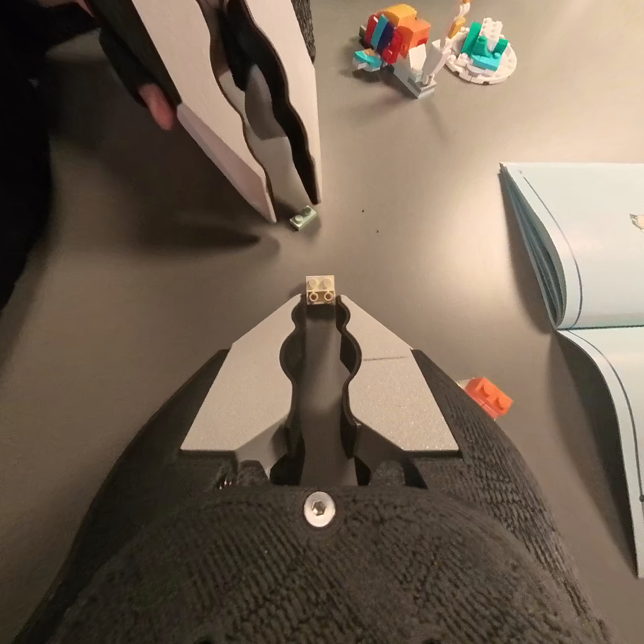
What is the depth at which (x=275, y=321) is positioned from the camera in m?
0.111

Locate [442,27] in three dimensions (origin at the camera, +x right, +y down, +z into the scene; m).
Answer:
(0.107, -0.262, 0.240)

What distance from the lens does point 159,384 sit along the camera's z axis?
0.137 meters

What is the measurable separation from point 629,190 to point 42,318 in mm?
375

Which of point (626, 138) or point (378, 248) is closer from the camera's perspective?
point (378, 248)

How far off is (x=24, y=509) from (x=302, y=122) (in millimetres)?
221

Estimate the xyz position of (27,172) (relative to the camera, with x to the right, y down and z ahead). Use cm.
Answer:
(-16.9, -8.5, 15.5)

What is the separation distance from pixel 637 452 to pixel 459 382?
0.084 meters

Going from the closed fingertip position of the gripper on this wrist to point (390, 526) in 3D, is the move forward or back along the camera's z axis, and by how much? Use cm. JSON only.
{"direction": "back", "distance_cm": 10.5}

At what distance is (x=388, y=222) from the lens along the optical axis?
176 mm

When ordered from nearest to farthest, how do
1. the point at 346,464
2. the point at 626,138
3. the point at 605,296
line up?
the point at 346,464
the point at 605,296
the point at 626,138

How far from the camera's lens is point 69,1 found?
188mm

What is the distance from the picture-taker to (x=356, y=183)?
183 millimetres

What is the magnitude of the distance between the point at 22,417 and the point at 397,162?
0.260 metres

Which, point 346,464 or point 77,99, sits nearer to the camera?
point 346,464

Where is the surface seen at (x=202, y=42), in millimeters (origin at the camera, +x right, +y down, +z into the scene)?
(-51, -119, 115)

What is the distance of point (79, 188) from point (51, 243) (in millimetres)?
39

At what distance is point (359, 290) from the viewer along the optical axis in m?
0.160

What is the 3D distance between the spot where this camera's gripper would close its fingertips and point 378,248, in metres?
0.051

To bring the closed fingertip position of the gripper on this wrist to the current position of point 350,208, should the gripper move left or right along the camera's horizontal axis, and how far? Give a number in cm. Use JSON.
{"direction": "right", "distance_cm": 1.9}

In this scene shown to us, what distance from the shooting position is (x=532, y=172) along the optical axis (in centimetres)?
19.1

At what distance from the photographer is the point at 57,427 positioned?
128mm

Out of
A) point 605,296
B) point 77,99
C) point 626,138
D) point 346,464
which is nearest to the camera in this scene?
point 346,464

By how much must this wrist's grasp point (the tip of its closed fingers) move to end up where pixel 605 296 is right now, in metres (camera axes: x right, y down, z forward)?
(0.164, -0.001, 0.003)

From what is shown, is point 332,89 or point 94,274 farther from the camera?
point 332,89

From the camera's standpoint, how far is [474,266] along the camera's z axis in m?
0.170

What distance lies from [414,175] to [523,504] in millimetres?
195
